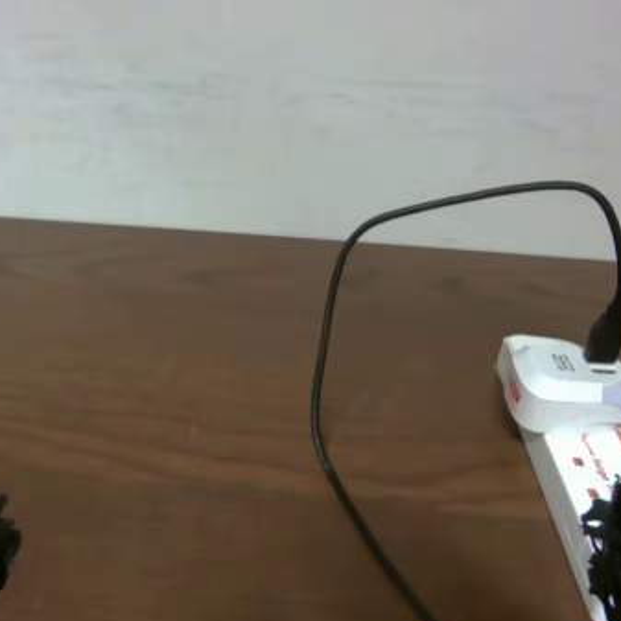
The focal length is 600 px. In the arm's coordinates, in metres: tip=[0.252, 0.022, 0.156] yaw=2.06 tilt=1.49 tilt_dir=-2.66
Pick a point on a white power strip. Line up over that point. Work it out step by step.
White power strip: at (575, 398)
Where the gripper would land: below the image
Gap right in the image ≈ 0.155 m
Gap up in the image ≈ 0.196 m
Image right, in the arm's axes = (cos(yaw), sin(yaw)) = (cos(2.06), sin(2.06)) = (-0.470, 0.883)
Image up, in the arm's axes = (-sin(yaw), cos(yaw)) = (-0.883, -0.470)
Move = gap right * image right + gap up * image up = 0.155 * (-0.470, 0.883) + 0.196 * (-0.883, -0.470) = (-0.246, 0.045) m
Goal = tip + move = (0.252, 0.022) + (-0.246, 0.045) = (0.006, 0.067) m
Length of the move = sqrt((-0.246)^2 + 0.045^2) = 0.250 m
Lined up before moving (within 0.02 m)? 0.250 >= 0.02, so no
